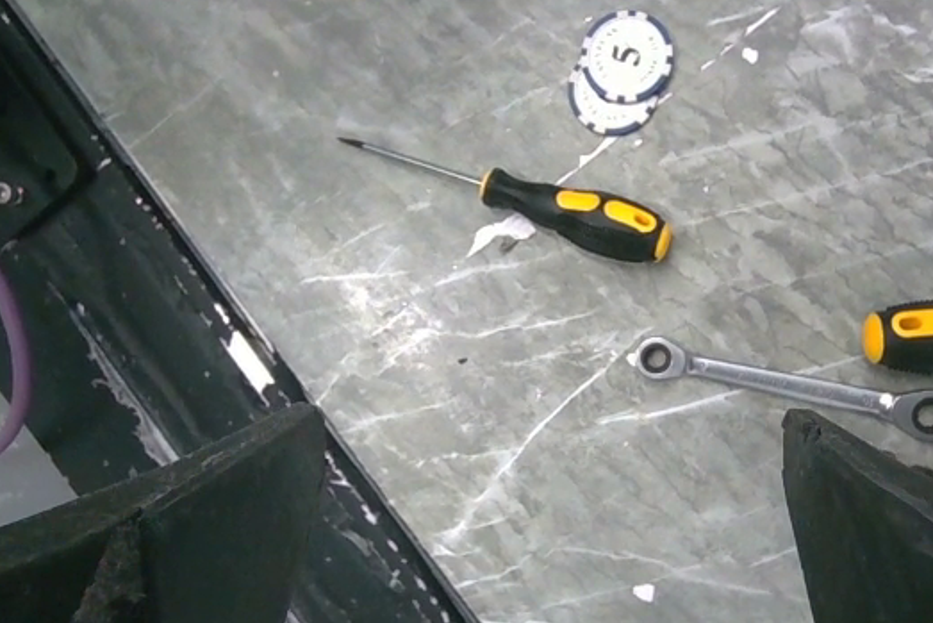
Check the distance from my fingertips to the wrench at 919,411.
1: 1.1 inches
2: 9.3 inches
3: 4.5 inches
4: 2.2 inches
Answer: 2
Compute the lateral displacement of the poker chip at 625,49 from the center of the fingertips.
1: 1.0 inches to the right
2: 1.0 inches to the left
Answer: 1
Estimate the distance between the fingertips and the yellow-and-black screwdriver at 600,222.
1: 4.1 inches
2: 7.3 inches
Answer: 2
Tool tip moves 5 inches along its heading. Still short of the poker chip at 625,49 afterwards?
1: No
2: Yes
Answer: 2
